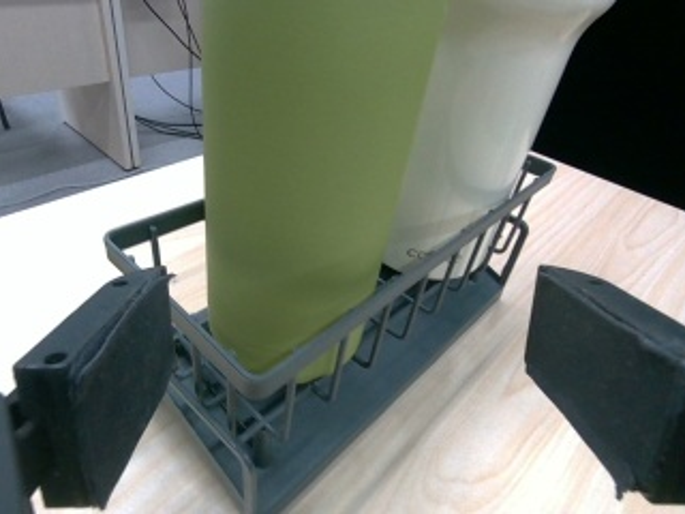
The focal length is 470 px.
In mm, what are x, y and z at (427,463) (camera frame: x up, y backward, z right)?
(-101, -229, 41)

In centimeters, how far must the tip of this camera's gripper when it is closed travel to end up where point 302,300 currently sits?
4.9

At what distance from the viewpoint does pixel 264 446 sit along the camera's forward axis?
7.48 inches

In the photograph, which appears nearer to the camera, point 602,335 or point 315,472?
point 602,335

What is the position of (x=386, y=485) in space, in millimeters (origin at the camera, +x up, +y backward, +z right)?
(-106, -217, 20)

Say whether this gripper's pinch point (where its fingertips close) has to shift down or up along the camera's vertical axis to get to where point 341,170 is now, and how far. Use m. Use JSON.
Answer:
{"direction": "up", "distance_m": 0.032}

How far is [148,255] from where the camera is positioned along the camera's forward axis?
12.94 inches

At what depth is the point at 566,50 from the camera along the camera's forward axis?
0.201 m

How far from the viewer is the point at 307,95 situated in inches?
4.61

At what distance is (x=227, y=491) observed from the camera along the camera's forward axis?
203mm

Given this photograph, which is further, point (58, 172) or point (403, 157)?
point (58, 172)

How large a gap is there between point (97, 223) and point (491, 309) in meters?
0.298

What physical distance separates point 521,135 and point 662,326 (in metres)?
0.164

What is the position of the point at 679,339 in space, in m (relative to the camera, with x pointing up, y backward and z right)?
(-0.012, -0.071, 0.049)

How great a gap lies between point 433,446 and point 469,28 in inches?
7.57

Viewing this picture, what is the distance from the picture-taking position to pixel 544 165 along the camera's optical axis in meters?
0.279

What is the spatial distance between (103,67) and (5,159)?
0.550 metres

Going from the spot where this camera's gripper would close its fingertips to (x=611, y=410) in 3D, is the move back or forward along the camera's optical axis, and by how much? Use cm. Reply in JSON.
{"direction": "back", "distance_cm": 3.6}

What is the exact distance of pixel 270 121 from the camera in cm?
12.2

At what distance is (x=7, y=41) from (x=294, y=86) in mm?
1513

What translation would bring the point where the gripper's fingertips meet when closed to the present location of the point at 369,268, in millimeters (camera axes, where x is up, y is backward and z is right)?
(3, -55, 7)

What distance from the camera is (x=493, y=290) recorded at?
323 millimetres

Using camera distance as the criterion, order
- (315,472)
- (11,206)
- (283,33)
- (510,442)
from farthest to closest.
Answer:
(11,206), (510,442), (315,472), (283,33)

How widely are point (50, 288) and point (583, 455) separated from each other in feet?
1.064

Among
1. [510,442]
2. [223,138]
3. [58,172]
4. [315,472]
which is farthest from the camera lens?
[58,172]

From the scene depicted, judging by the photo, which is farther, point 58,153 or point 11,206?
point 58,153

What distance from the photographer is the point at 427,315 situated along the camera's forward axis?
28.5cm
